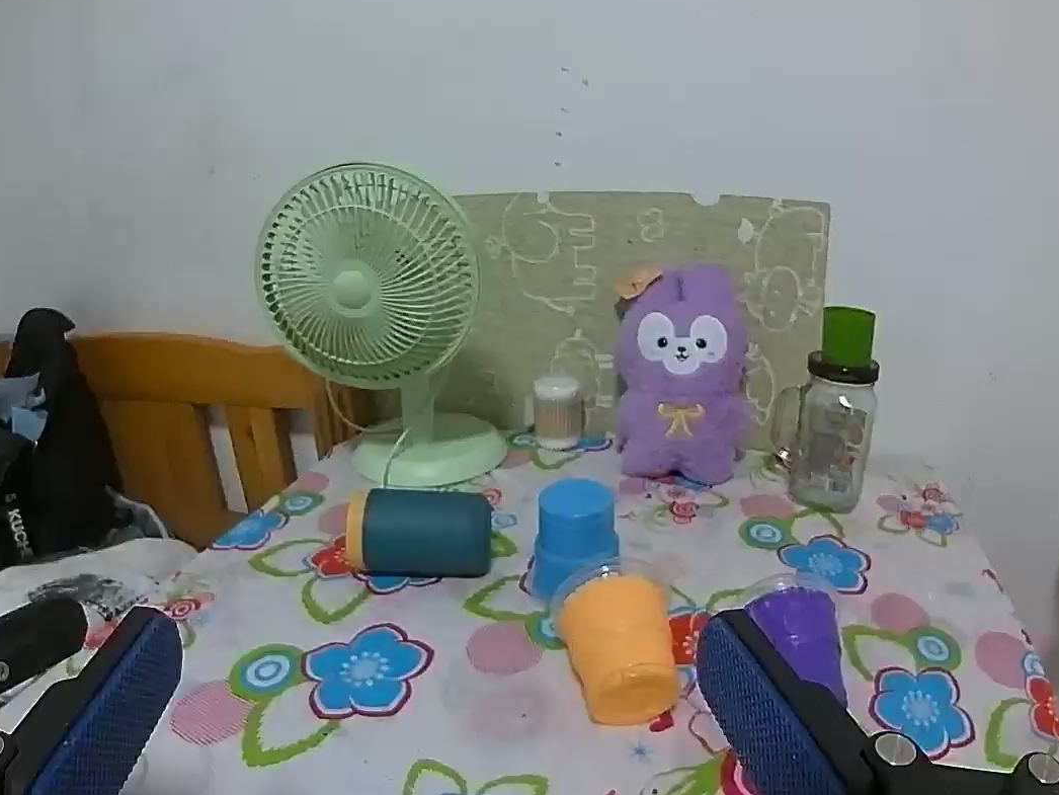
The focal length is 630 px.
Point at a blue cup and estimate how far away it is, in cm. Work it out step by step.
Pixel: (574, 540)
Opposite edges: (537, 536), (618, 546)
Span in the image = sqrt((618 - 537)^2 + (546 - 536)^2) = 82 px
Physical span ≈ 5.9 cm
Depth = focal length * physical span / span in the image = 630 * 5.9 / 82 = 45.3 cm
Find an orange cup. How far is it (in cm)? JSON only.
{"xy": [614, 631], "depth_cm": 33.1}
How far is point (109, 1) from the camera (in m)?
0.740
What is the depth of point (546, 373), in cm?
73.4
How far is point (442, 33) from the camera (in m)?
0.619
